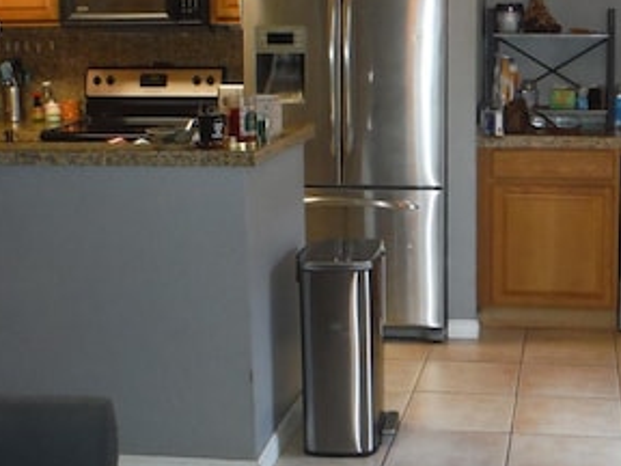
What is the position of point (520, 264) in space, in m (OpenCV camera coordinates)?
(0.97, 0.14, 5.29)

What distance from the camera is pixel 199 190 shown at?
11.6ft

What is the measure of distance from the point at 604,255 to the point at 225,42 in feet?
7.53

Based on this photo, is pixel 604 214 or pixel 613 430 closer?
pixel 613 430

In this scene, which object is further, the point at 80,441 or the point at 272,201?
the point at 272,201

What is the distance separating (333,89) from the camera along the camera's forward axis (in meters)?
5.02

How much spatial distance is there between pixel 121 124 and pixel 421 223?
180 cm

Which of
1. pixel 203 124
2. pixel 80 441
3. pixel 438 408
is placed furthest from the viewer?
pixel 438 408

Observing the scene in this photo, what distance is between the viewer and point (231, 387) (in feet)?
11.9

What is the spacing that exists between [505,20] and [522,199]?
88 cm

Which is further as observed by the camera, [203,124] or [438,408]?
[438,408]

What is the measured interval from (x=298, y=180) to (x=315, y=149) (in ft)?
3.12

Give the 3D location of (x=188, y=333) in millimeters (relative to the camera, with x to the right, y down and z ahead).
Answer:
(-373, 306, 3636)

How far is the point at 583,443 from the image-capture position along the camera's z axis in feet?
13.0

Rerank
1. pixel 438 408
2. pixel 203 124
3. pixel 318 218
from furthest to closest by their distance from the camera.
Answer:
pixel 318 218 → pixel 438 408 → pixel 203 124

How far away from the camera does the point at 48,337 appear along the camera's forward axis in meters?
3.73

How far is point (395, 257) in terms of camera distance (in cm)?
516

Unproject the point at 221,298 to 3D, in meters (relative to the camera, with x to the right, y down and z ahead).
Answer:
(-0.27, 0.20, 3.59)

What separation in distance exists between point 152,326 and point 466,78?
6.90 ft

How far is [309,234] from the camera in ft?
17.1

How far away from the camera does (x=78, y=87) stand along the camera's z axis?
20.8 feet

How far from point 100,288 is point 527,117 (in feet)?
8.24

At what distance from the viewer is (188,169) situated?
3534 mm
